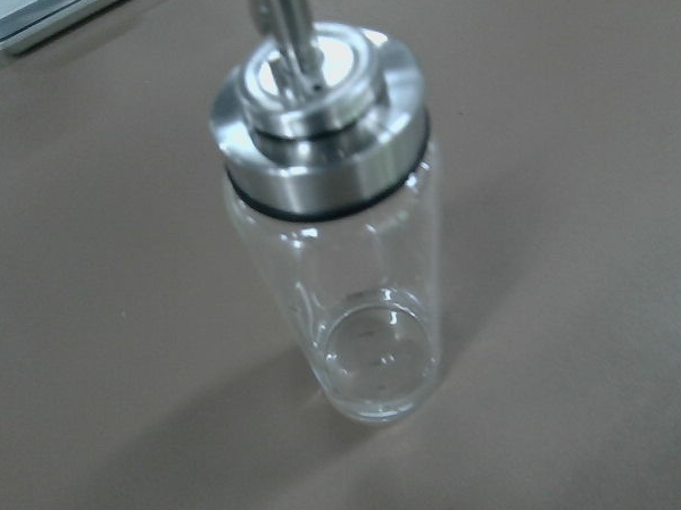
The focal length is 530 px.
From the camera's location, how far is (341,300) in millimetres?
146

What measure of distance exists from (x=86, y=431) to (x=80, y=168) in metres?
0.195

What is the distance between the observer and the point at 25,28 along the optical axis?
0.460m

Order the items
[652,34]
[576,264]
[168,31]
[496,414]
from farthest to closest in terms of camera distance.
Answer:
[168,31]
[652,34]
[576,264]
[496,414]

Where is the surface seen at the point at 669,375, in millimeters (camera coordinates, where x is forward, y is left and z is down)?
(229, -144, 53)

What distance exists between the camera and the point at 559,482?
216 millimetres

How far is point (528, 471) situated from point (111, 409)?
204 mm

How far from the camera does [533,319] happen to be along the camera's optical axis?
0.836ft

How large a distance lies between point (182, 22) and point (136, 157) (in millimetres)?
156

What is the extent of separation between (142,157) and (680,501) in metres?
0.359

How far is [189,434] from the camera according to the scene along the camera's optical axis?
25.6 centimetres

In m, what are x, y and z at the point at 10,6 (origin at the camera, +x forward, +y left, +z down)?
(0.466, 0.292, -0.221)

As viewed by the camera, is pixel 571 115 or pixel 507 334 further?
pixel 571 115

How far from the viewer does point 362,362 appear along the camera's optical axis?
0.597 feet

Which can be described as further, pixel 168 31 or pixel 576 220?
pixel 168 31

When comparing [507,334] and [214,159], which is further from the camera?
[214,159]

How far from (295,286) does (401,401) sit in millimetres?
104

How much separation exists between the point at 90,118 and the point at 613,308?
0.381m

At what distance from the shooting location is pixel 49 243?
34.2 centimetres

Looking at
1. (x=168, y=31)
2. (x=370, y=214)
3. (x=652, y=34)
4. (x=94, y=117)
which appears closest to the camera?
(x=370, y=214)

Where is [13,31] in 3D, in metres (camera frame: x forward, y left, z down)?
(0.457, 0.284, -0.194)

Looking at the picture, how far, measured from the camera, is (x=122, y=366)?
0.283m

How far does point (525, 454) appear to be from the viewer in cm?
22.3
